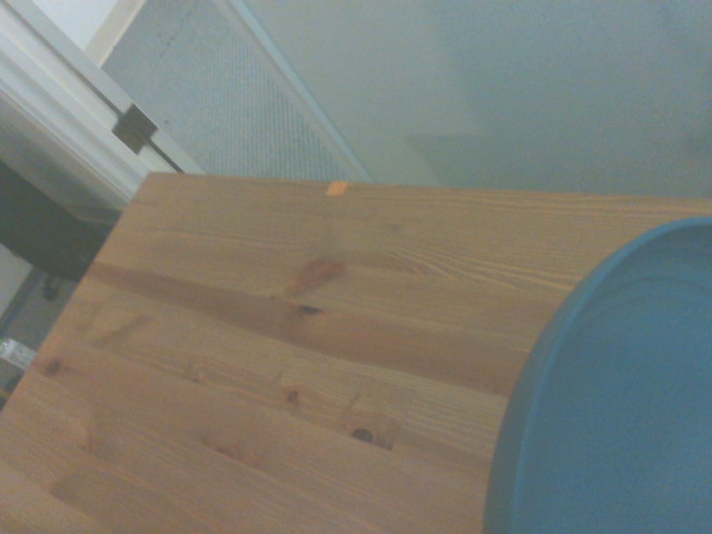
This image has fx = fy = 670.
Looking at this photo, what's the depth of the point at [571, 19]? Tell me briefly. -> I'd say 74.8 cm.
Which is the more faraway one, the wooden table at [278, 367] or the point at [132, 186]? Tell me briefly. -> Farther: the point at [132, 186]
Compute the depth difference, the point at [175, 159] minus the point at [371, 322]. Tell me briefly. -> The point at [175, 159] is 155.5 cm farther back.
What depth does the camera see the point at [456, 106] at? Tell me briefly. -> About 96.8 cm from the camera.
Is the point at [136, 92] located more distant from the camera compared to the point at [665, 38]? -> yes
